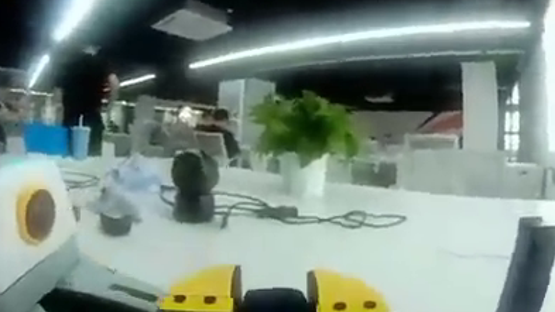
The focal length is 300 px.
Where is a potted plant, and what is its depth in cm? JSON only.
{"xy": [308, 127], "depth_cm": 83.7}
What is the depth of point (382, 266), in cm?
37.2
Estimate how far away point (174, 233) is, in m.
0.453
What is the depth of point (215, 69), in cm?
481.8
